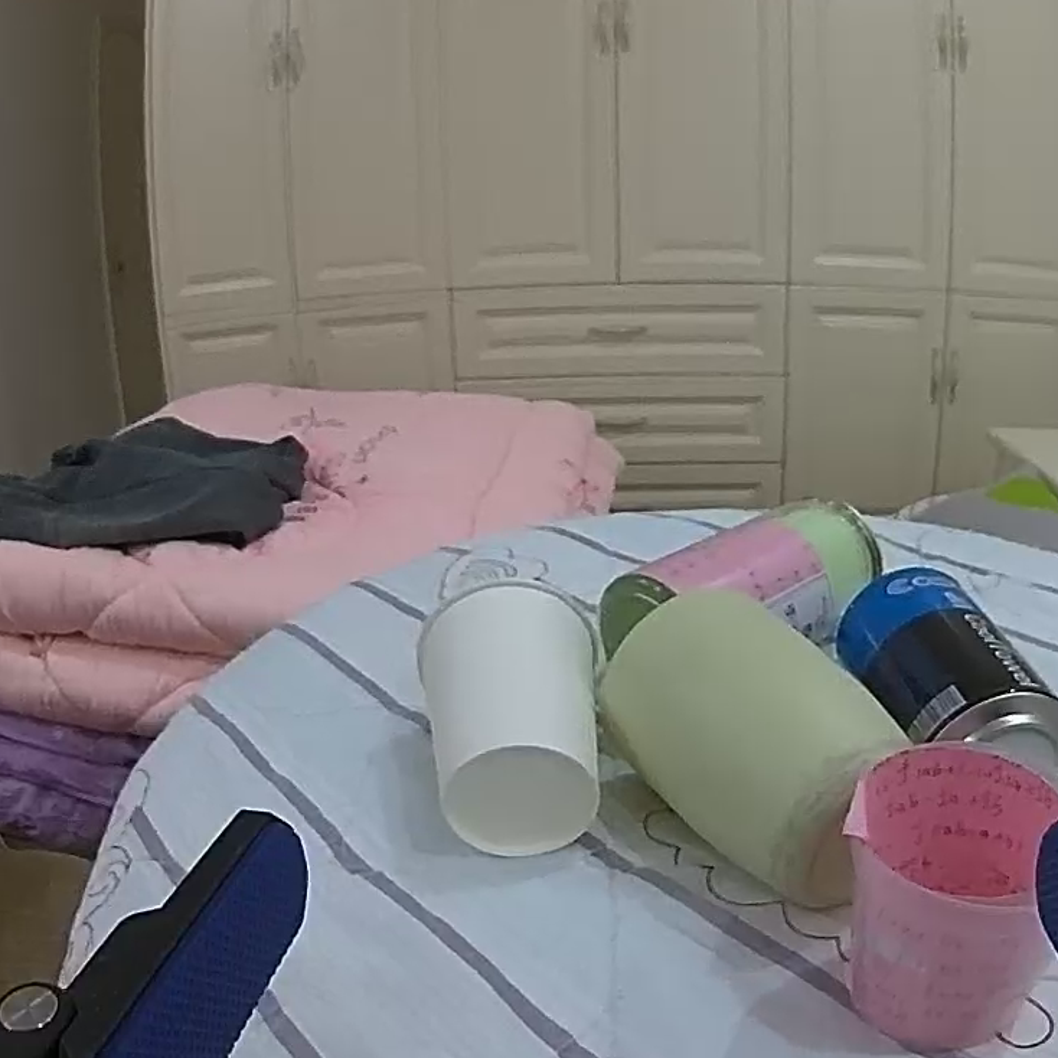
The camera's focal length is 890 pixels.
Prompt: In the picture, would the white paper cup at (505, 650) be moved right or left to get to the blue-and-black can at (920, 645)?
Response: right

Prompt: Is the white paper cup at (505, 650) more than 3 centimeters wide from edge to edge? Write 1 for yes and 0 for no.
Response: 1

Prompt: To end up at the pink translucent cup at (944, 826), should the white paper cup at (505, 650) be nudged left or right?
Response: right

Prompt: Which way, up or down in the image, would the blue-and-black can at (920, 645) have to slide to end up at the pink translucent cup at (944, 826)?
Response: down

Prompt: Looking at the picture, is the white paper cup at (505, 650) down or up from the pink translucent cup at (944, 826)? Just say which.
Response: up

